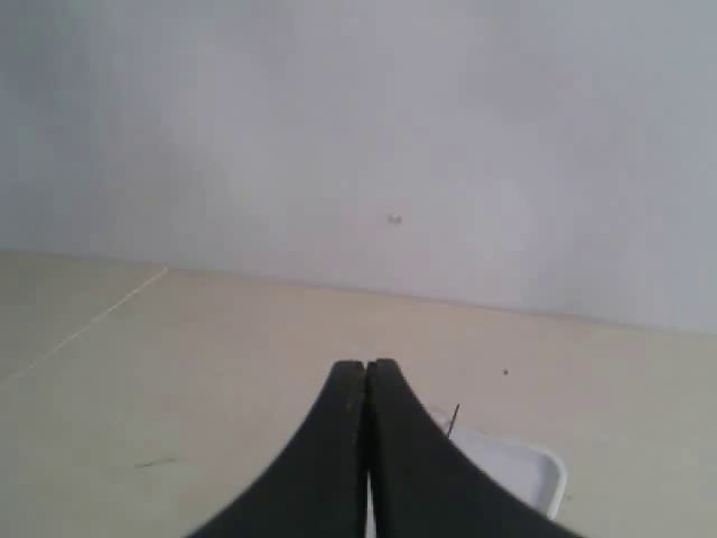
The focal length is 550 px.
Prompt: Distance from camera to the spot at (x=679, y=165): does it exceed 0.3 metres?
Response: Yes.

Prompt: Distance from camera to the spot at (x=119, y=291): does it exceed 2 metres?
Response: No.

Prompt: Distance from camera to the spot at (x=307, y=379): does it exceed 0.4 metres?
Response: Yes.

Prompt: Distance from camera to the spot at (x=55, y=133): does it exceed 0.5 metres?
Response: Yes.

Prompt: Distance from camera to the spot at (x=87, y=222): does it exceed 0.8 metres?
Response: Yes.

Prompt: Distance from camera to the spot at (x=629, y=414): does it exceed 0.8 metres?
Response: No.

